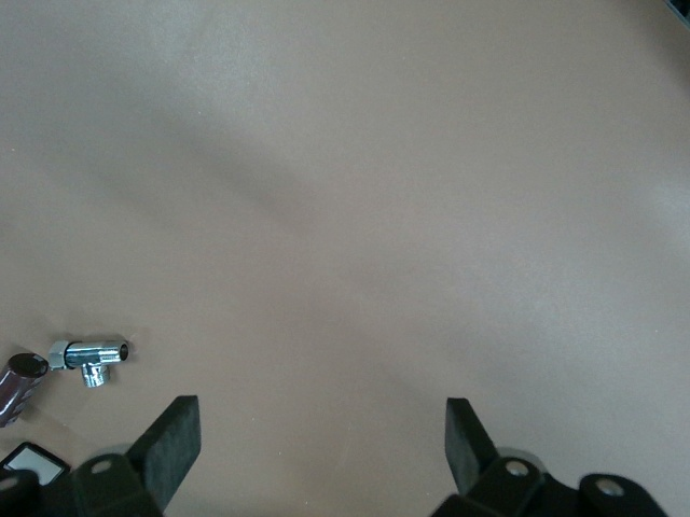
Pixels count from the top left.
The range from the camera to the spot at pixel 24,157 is thirty-three centimetres.
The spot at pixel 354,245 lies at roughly thirty-five centimetres from the camera.
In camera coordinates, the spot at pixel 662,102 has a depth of thirty-two centimetres.
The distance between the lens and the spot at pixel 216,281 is thirty-five centimetres.
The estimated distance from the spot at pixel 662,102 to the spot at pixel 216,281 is thirty-eight centimetres.
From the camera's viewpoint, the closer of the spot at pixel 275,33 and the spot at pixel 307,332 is the spot at pixel 275,33.
